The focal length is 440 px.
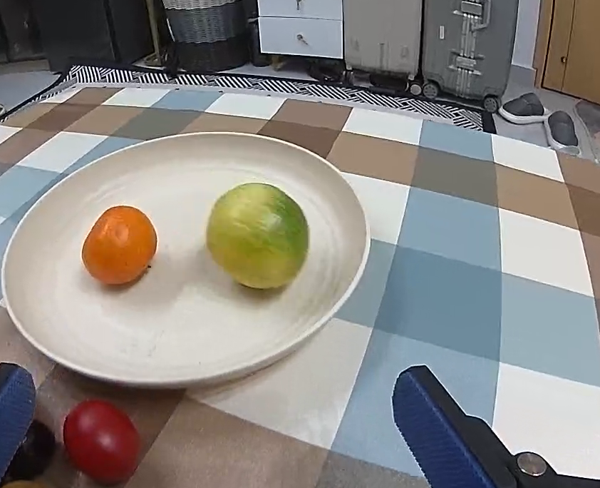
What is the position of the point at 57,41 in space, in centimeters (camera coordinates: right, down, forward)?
(-122.9, -109.4, 187.5)

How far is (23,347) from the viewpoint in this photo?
0.186 meters

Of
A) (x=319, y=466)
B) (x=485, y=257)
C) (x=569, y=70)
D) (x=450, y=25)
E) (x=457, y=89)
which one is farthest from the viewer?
(x=569, y=70)

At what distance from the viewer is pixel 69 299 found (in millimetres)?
207

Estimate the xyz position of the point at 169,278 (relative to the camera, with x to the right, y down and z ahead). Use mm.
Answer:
(-68, 18, 221)

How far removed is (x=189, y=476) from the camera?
0.146 m

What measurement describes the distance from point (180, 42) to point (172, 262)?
5.860 ft

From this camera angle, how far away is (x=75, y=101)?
44.0cm

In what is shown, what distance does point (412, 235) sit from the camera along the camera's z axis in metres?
0.257

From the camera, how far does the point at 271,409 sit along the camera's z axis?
0.171m

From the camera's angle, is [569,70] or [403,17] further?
[569,70]

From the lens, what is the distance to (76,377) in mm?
176

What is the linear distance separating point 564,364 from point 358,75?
1.616m

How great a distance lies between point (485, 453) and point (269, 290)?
15.3 centimetres

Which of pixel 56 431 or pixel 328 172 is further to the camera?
pixel 328 172

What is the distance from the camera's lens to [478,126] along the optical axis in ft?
4.586

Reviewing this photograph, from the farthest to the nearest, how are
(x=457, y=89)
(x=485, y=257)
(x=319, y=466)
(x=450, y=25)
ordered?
(x=457, y=89) > (x=450, y=25) > (x=485, y=257) > (x=319, y=466)

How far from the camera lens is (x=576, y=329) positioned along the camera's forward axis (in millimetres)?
202

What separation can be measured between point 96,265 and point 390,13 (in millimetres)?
1558

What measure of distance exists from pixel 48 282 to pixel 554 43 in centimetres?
218.8

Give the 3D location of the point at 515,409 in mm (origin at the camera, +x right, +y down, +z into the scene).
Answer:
(99, 71, 169)

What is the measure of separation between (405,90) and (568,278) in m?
1.499

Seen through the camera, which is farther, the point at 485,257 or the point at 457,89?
the point at 457,89
